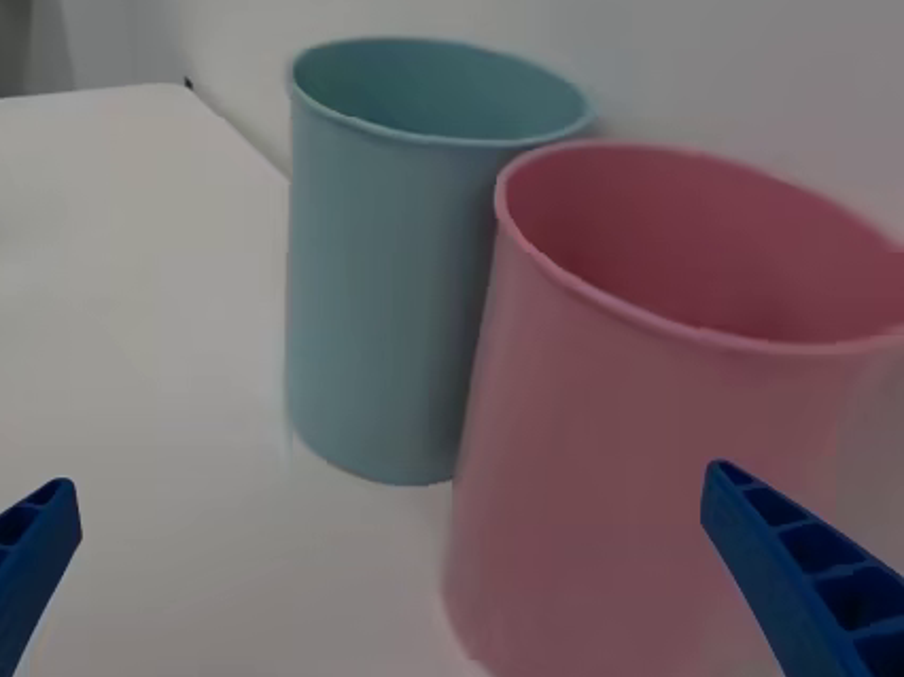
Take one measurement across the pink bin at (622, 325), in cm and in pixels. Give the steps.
Actual size ≈ 14.3 cm
Edge pixels: (467, 413), (827, 463)
Apparent size = sqrt((827 - 467)^2 + (463 - 413)^2) = 363 px
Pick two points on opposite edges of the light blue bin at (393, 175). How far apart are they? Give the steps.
Actual size ≈ 26.0 cm
Edge pixels: (304, 441), (461, 42)
Apparent size = sqrt((461 - 304)^2 + (441 - 42)^2) = 429 px
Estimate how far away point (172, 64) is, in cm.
105.0
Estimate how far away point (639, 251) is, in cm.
41.1
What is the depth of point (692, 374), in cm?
26.7
